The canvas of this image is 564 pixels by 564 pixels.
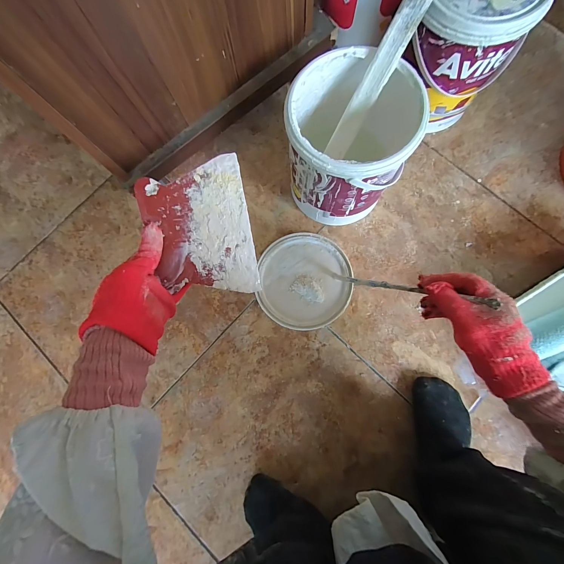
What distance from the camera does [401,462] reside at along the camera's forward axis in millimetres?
441

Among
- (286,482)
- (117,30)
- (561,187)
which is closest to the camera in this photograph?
(117,30)

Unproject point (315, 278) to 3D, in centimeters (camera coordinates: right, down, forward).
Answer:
(6.3, -0.7, 50.2)

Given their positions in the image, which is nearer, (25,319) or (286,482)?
(286,482)

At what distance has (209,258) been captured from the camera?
0.339m

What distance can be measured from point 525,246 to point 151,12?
66.3 centimetres

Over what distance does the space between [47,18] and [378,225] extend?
19.70 inches

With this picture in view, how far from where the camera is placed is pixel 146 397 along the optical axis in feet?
1.588

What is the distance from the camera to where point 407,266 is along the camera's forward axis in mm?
502

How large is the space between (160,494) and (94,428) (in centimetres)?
36.9

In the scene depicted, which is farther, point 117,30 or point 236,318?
point 236,318

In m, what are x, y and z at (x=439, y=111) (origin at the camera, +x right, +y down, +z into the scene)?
(0.280, -0.304, 0.481)

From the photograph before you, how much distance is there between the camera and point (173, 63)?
35.0cm

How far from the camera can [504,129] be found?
0.533m

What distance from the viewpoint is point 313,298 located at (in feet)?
1.599

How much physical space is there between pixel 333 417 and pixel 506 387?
27.1 cm

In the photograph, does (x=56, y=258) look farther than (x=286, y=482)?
Yes

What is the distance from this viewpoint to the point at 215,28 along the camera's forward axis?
350 millimetres

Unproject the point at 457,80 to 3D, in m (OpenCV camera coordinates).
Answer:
(0.276, -0.317, 0.426)

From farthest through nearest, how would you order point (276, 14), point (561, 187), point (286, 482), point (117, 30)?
point (561, 187), point (286, 482), point (276, 14), point (117, 30)

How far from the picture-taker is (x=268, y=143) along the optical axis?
0.557 metres

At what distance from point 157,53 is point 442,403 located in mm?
635

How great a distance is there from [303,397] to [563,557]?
0.340 m
